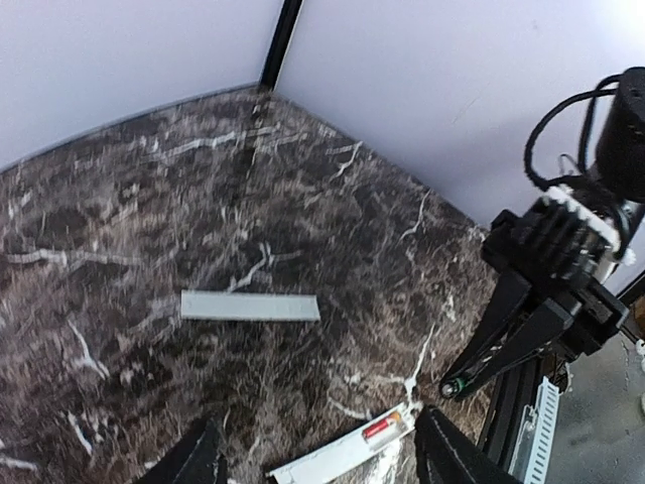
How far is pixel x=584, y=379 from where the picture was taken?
The camera is separated from pixel x=584, y=379 by 43.2 centimeters.

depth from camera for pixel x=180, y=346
Relative to the camera, pixel x=180, y=346 sits at a depth of 30.4 centimeters.

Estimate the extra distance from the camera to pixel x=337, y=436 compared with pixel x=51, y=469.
Measured from the camera, pixel x=337, y=436 sits behind pixel x=51, y=469 by 10.8 centimeters.

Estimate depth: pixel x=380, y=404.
The camera sees pixel x=380, y=404 at a depth of 32.6 centimeters.

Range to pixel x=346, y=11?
Relative to the camera, pixel x=346, y=11 sits at a depth of 64.8 centimeters.

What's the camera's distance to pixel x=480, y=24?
Pixel x=480, y=24 sits 51.6 centimeters from the camera.

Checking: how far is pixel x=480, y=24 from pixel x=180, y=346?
The straight-line distance between pixel x=480, y=24 and pixel x=180, y=346 is 71.3 centimeters.

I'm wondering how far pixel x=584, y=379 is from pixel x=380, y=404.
The estimated distance from pixel x=584, y=379 to pixel x=380, y=404 is 41.1 centimeters.

